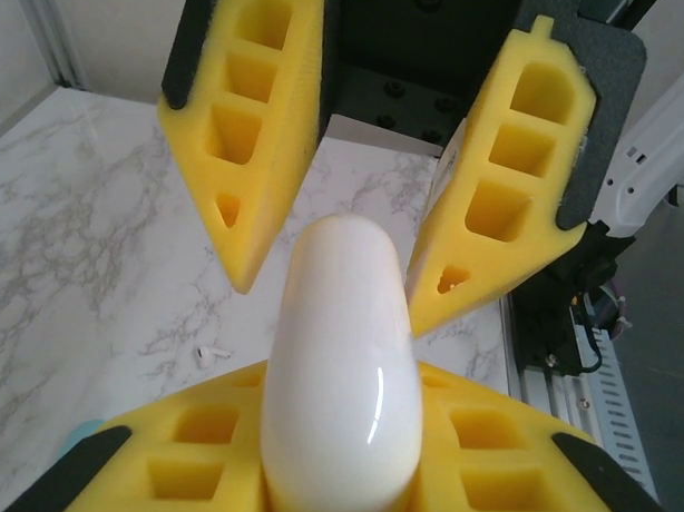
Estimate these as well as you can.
The direct distance between pixel (133, 253) and the glossy white charging case at (336, 374) works out to 505 mm.
The depth at the glossy white charging case at (336, 374) is 60 mm.
Of pixel (563, 99) and pixel (411, 130), the shallower in depth is pixel (563, 99).
